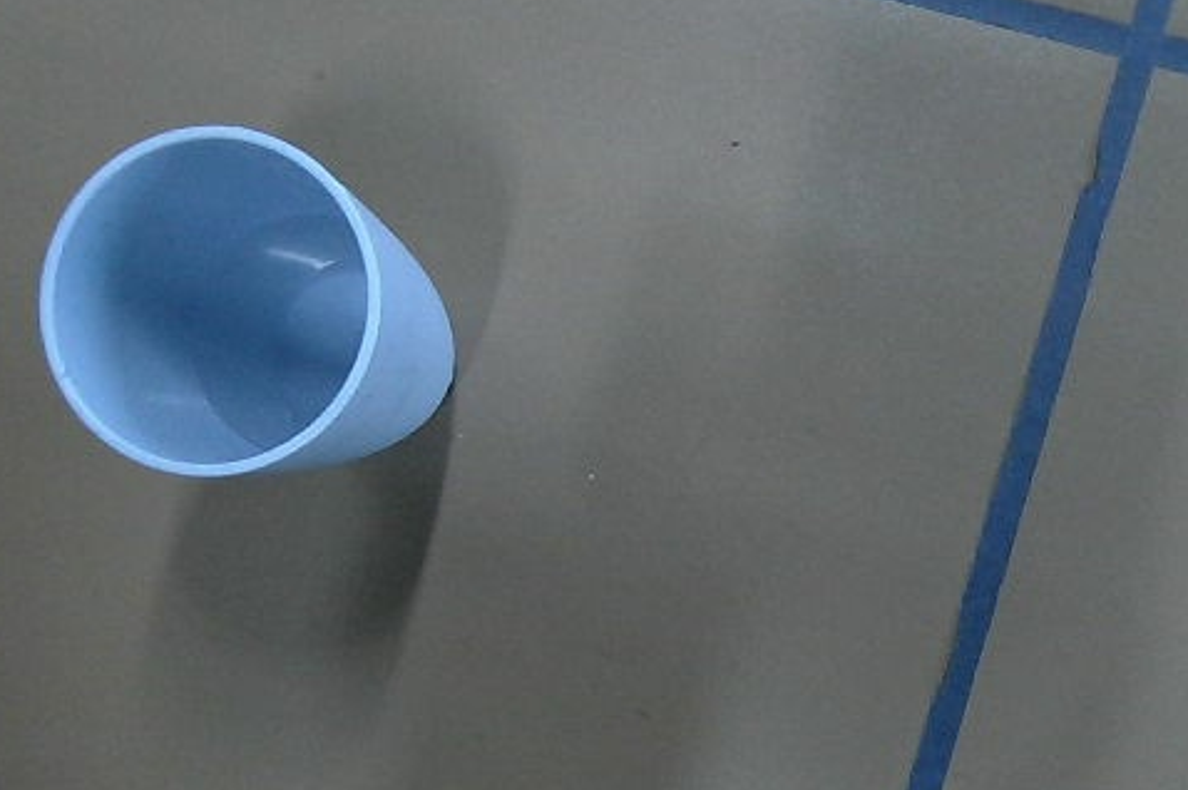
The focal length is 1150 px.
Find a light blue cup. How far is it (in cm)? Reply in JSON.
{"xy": [242, 326], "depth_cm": 32.4}
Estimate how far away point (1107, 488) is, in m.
0.337
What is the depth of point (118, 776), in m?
0.357
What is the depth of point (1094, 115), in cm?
34.1
